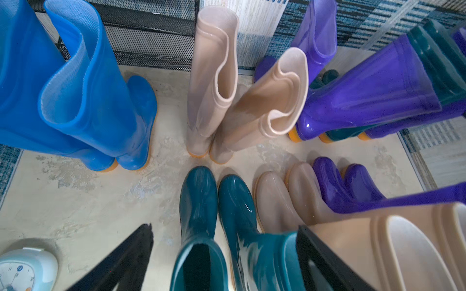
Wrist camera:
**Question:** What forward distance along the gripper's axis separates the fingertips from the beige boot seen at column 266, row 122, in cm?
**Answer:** 11.2 centimetres

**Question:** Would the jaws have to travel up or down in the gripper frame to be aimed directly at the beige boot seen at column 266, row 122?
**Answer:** Up

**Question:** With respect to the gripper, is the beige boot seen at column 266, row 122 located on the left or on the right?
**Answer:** Right

